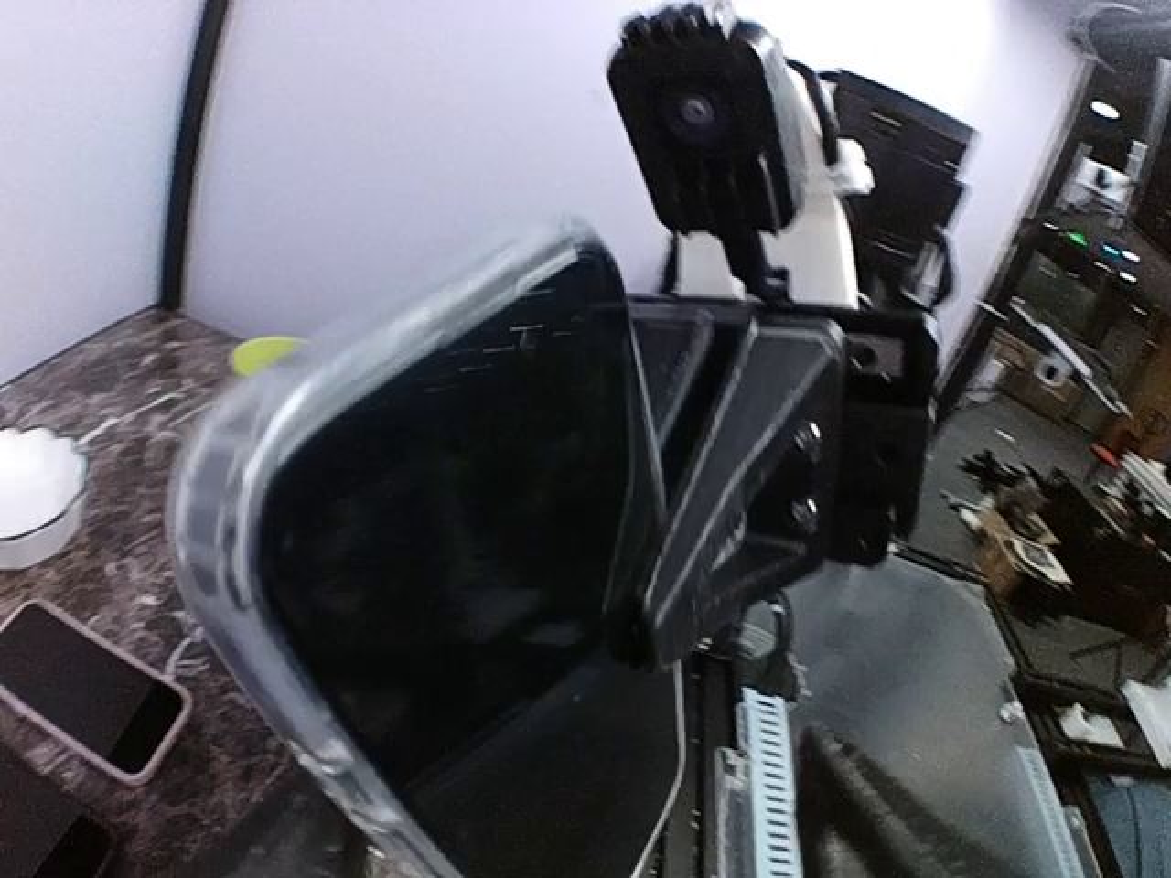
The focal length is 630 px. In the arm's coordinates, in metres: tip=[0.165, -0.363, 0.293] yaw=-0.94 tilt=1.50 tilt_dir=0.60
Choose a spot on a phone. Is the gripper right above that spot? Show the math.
Phone: at (112, 708)
Going straight down, the gripper lands at: (575, 788)
Error right in the picture ≈ -0.209 m
Error up in the picture ≈ 0.121 m
Picture right, in the arm's axes = (cos(yaw), sin(yaw)) = (cos(-0.94), sin(-0.94)) = (0.590, -0.808)
Picture up, in the arm's axes = (-sin(yaw), cos(yaw)) = (0.808, 0.590)
Move = error right × picture right + error up × picture up = -0.209 × (0.590, -0.808) + 0.121 × (0.808, 0.590) = (-0.026, 0.240) m
New position = tip + move = (0.165, -0.363) + (-0.026, 0.240) = (0.139, -0.123) m
Length of the move = √((-0.026)² + 0.240²) = 0.241 m
Lined up (within 0.02 m)? 0.241 ≥ 0.02, so no
